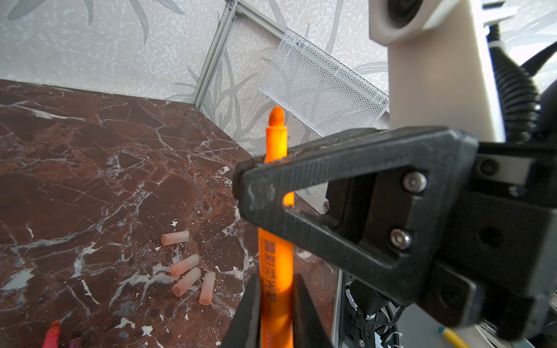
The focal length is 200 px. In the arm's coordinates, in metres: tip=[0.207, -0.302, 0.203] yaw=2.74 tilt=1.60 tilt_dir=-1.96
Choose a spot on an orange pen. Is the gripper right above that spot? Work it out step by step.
Orange pen: at (275, 249)
Spot straight below the gripper: (276, 286)
Error right in the image ≈ -0.014 m
Error up in the image ≈ -0.005 m, ignoring height (the point only appears above the landing spot because of the viewpoint)
Image right, in the arm's axes = (cos(yaw), sin(yaw)) = (cos(2.74), sin(2.74)) = (-0.920, 0.391)
Image up, in the arm's axes = (-sin(yaw), cos(yaw)) = (-0.391, -0.920)
Move = error right * image right + error up * image up = -0.014 * (-0.920, 0.391) + (-0.005) * (-0.391, -0.920) = (0.015, -0.001) m
Goal = tip + move = (0.207, -0.302) + (0.015, -0.001) = (0.222, -0.303) m
Length of the move = sqrt(0.015^2 + (-0.001)^2) = 0.015 m
Lined up (within 0.02 m)? 0.015 < 0.02, so yes
